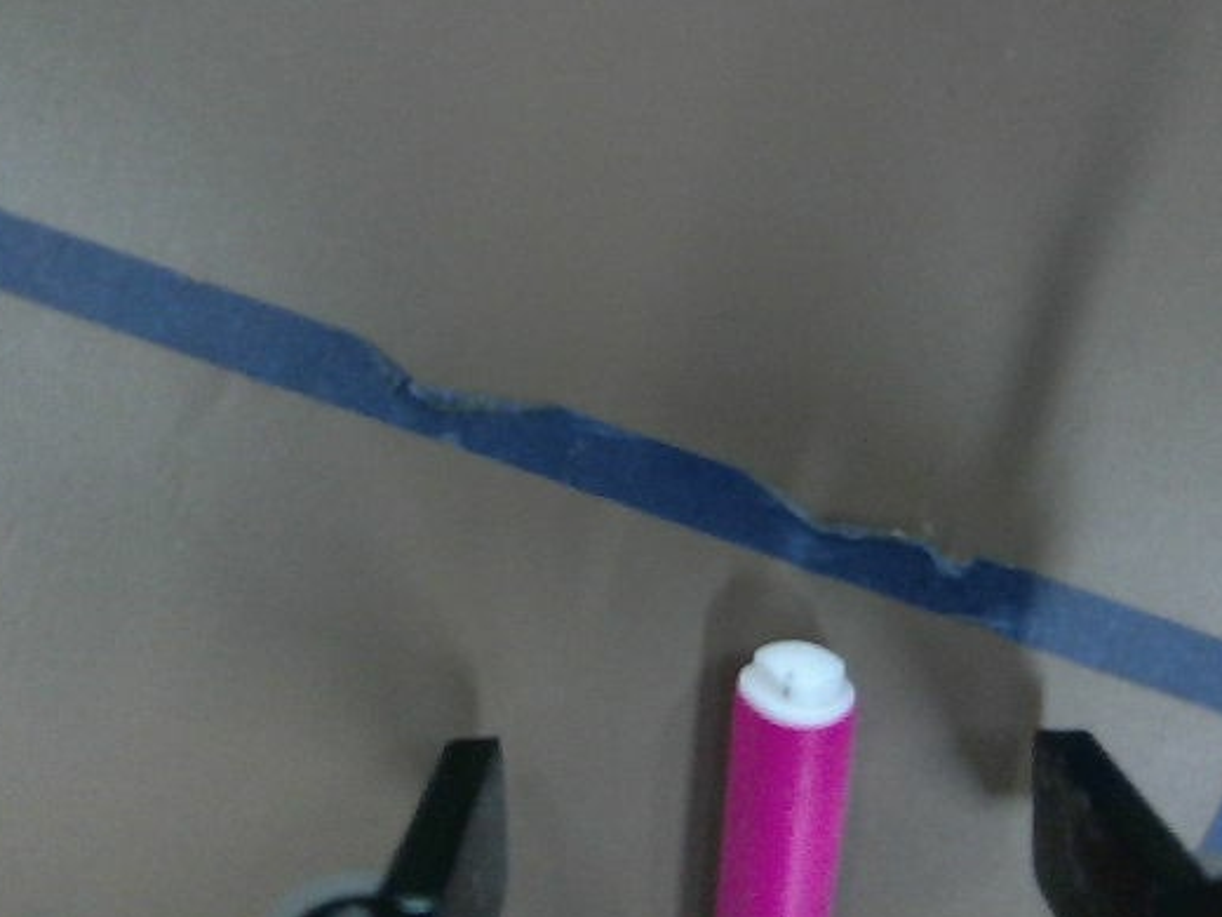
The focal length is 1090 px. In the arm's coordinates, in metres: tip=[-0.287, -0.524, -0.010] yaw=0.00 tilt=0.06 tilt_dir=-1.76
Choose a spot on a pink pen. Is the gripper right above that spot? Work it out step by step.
Pink pen: pixel (797, 701)
Spot straight below the gripper: (766, 787)
Error right in the picture ≈ 0.003 m
Error up in the picture ≈ 0.022 m
Picture right, in the arm's axes = (cos(yaw), sin(yaw)) = (cos(0.00), sin(0.00)) = (1.000, 0.000)
Picture up, in the arm's axes = (-sin(yaw), cos(yaw)) = (0.000, 1.000)
Move = error right * picture right + error up * picture up = 0.003 * (1.000, 0.000) + 0.022 * (0.000, 1.000) = (0.003, 0.022) m
Goal = tip + move = (-0.287, -0.524) + (0.003, 0.022) = (-0.284, -0.502) m
Distance to move = sqrt(0.003^2 + 0.022^2) = 0.022 m
Lined up (within 0.02 m)? 0.022 >= 0.02, so no
